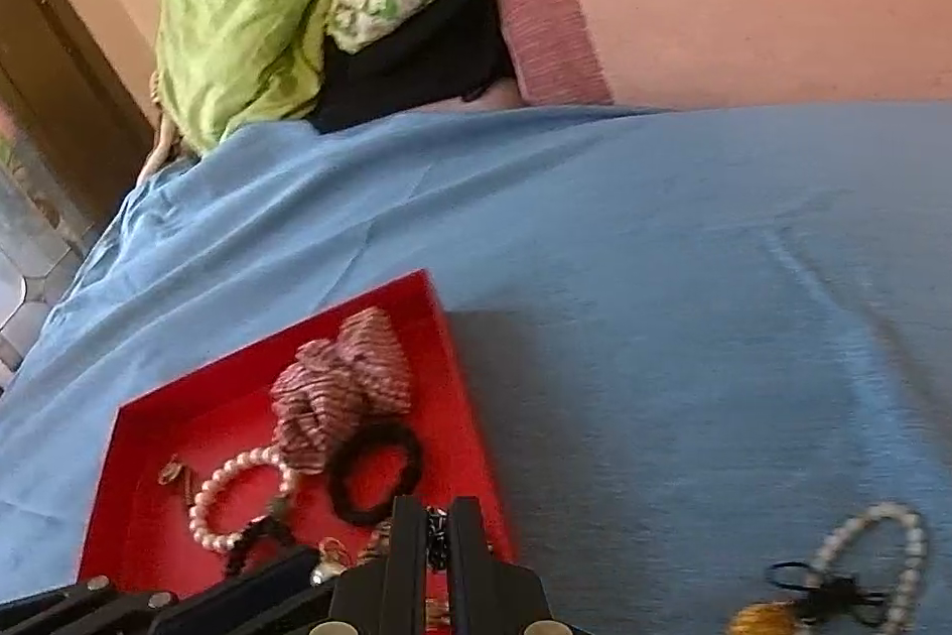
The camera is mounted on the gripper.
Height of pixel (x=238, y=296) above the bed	0.7 inches
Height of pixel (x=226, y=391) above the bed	0.7 inches
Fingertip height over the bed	4.8 inches
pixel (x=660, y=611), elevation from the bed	0.0 inches
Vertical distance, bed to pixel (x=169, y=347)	0.7 inches
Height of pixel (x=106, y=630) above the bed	4.8 inches
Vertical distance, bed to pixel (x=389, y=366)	1.1 inches
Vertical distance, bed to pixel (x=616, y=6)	3.3 inches
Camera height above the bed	8.9 inches
